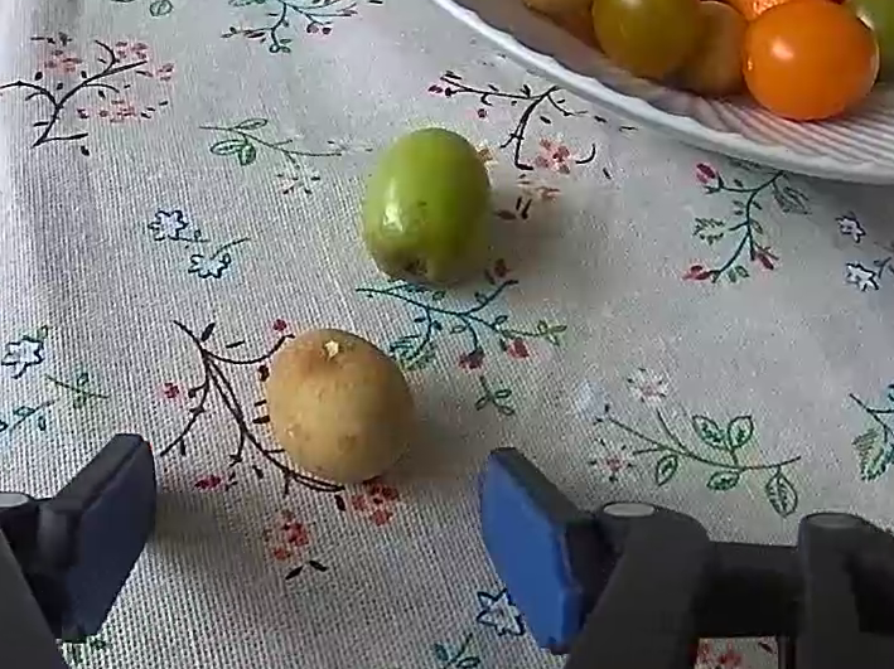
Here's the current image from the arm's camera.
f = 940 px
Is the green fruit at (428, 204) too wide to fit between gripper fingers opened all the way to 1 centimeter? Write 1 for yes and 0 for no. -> 1
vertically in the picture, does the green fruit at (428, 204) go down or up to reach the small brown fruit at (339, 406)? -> Down
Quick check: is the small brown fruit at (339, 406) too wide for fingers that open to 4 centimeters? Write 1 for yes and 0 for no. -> 0
